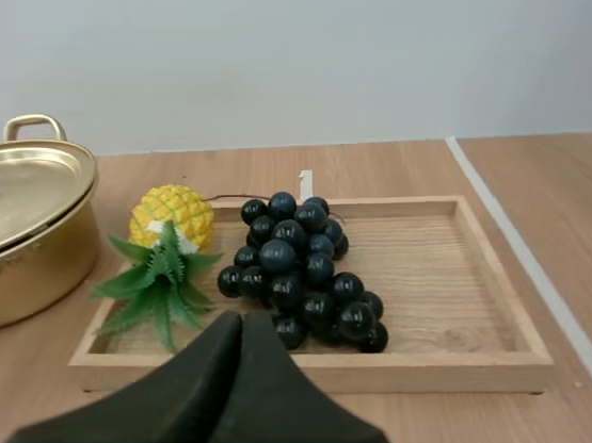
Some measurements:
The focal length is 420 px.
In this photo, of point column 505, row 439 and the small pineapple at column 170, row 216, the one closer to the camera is point column 505, row 439.
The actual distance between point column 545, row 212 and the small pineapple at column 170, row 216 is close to 0.306 m.
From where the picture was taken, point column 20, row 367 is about 0.256 m away.
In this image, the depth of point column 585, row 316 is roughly 0.262 m.
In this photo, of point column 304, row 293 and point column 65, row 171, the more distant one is point column 65, row 171.
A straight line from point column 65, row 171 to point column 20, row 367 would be 0.145 m long.
